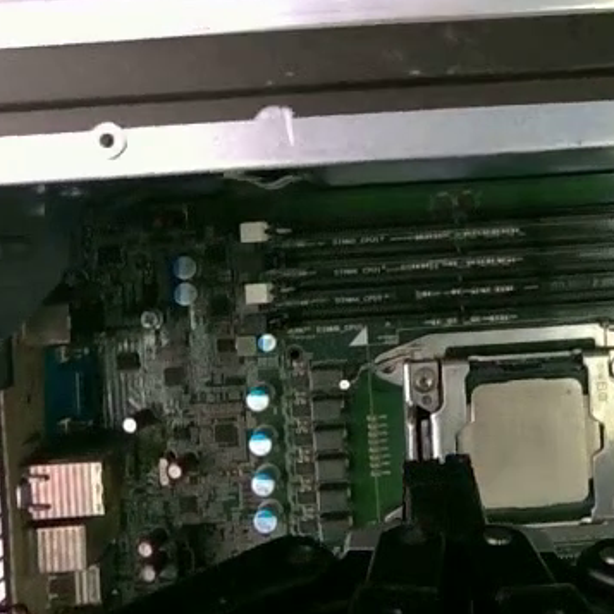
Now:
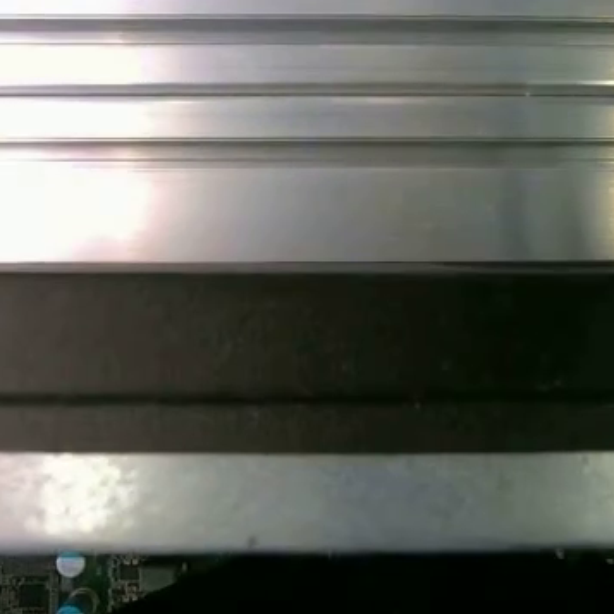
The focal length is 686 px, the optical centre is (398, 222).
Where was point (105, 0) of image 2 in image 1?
out of view
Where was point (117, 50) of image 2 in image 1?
[243, 0]
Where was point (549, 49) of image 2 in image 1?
out of view
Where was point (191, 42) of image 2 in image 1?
out of view
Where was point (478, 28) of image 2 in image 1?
out of view
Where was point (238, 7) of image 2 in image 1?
out of view
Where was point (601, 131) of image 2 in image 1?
out of view
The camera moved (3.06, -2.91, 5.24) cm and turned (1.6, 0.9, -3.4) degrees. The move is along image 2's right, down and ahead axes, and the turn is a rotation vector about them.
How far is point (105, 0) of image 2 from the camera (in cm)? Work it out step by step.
Same point in image 1: out of view, so can't triangulate
Depth ≈ 22.1 cm
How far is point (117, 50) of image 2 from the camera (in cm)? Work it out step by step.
Same point in image 1: (243, 0)
Lens distortion: small
With the camera's turn undone = (243, 0) rotated by (-1.6, -0.9, 3.4) degrees = (246, 11)
Parallax in x = 246 - 117 = 129 px
Pixels from centre = 246 - 398 = -152 px
Depth = (focal length · move right - pixels from centre · move ahead) / parallax = (686 · 3.06 - (-152) · 5.24) / 129 = (2099.16 - (-796.48)) / 129 = 2895.64 / 129 = 22.4 cm
